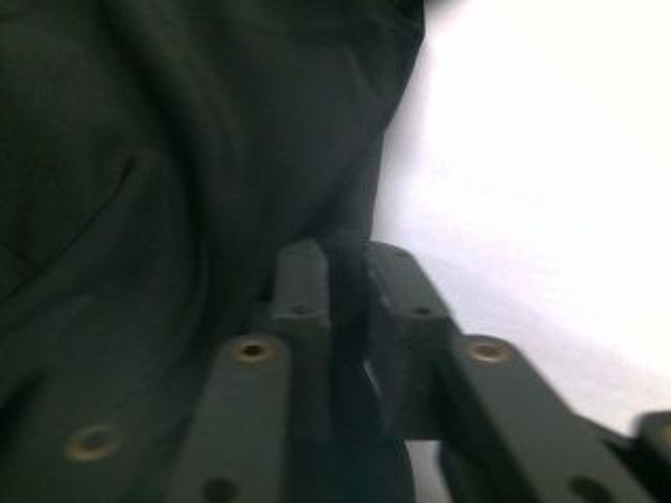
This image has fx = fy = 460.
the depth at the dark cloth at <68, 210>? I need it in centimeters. ~15.6 centimeters
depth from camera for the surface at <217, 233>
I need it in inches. ~5.6 inches
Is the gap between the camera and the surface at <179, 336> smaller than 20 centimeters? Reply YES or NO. YES
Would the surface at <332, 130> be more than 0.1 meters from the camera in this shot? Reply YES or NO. YES
